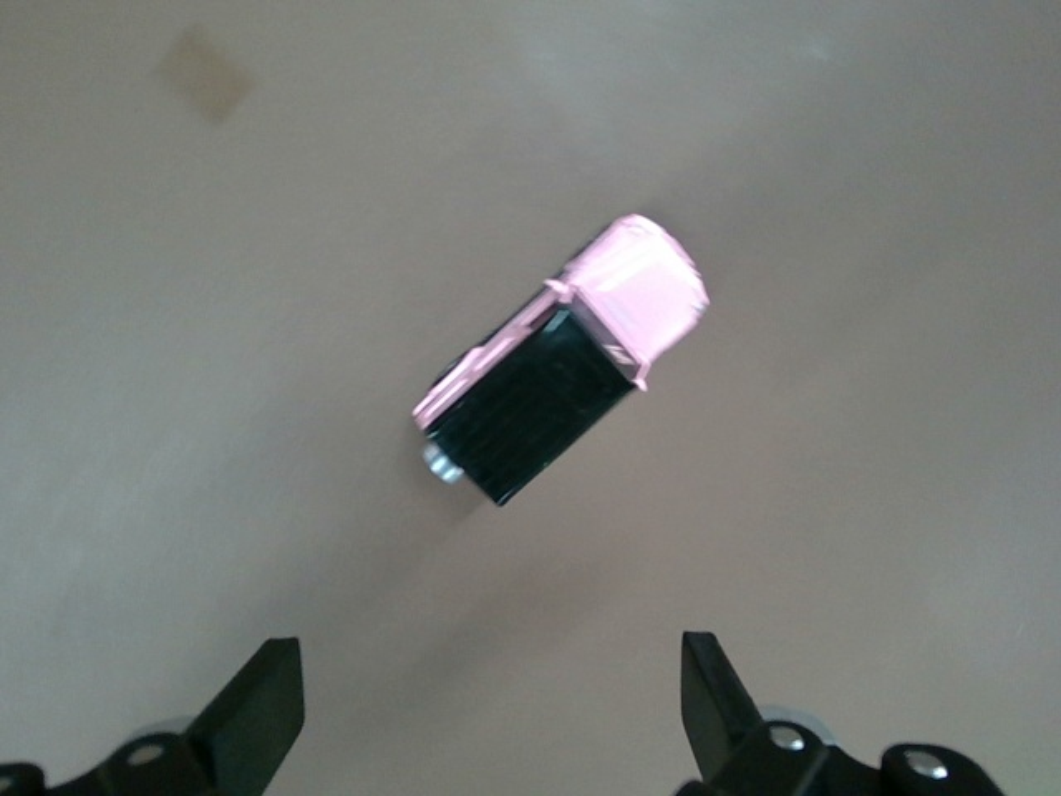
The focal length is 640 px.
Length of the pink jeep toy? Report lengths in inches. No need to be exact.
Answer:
5 inches
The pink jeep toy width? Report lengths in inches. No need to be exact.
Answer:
2 inches
